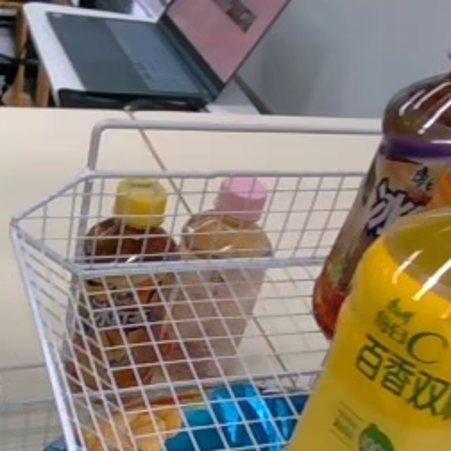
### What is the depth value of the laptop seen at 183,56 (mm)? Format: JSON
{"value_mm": 1274}

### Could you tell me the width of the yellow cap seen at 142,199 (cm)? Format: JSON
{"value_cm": 3.0}

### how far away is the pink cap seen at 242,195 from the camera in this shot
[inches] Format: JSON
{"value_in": 16.5}

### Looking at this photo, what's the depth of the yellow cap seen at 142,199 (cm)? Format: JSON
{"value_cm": 39.6}

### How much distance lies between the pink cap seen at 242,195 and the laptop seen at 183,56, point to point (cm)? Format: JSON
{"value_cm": 94.7}

